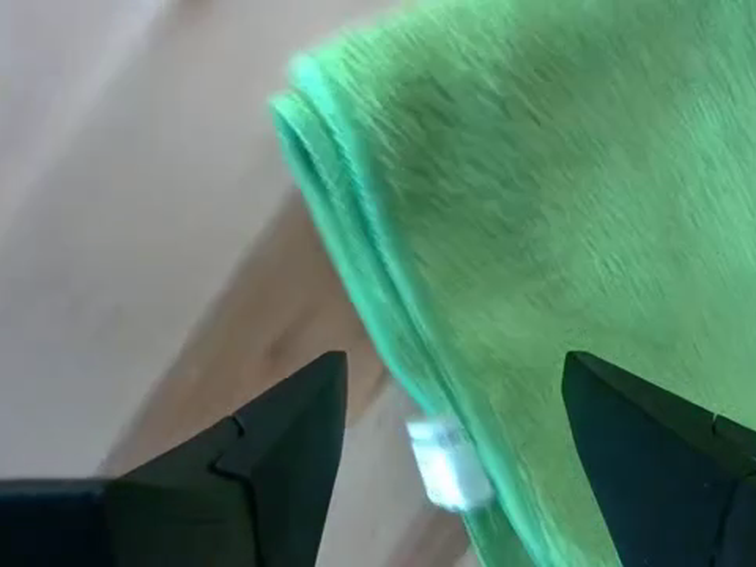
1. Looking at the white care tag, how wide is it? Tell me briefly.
0.014 m wide.
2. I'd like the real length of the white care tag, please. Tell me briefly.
It's about 0.024 m long.
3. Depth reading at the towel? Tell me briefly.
0.130 m, roughly.
